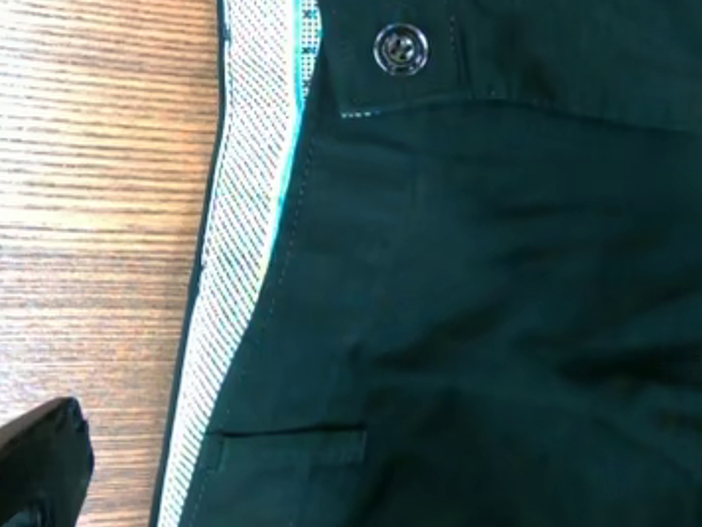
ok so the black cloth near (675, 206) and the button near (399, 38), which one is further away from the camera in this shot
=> the black cloth
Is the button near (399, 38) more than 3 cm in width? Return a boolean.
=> false
